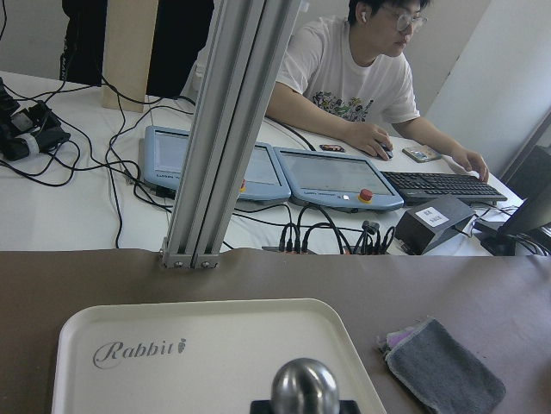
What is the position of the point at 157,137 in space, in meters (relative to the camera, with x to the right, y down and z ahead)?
(-0.257, -0.155, 0.868)

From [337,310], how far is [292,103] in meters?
0.810

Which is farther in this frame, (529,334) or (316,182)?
(316,182)

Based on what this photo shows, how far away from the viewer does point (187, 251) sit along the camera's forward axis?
474mm

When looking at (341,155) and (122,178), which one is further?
(341,155)

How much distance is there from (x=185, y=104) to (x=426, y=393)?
0.923 metres

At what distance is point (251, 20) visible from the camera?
1.067ft

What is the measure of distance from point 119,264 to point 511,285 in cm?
65.1

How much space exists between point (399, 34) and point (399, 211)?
558 millimetres

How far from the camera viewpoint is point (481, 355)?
1.773ft

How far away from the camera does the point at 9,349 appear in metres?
0.353

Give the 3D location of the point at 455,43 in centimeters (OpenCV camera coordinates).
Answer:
(89.5, -82.8, 199.8)

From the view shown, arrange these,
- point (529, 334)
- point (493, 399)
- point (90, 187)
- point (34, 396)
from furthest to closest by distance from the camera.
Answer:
point (90, 187) → point (529, 334) → point (493, 399) → point (34, 396)

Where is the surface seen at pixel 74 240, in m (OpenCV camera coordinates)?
(-0.307, 0.047, 0.611)

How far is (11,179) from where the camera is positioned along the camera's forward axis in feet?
2.195

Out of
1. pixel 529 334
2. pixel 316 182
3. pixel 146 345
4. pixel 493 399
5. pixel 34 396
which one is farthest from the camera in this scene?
pixel 316 182

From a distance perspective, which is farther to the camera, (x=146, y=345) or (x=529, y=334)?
(x=529, y=334)

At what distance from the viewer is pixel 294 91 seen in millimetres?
1217

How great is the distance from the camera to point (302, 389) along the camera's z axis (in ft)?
0.524

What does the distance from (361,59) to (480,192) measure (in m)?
0.567

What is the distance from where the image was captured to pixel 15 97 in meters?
0.861

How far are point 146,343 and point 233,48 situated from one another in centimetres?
29.2

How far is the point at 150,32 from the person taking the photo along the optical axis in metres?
0.883
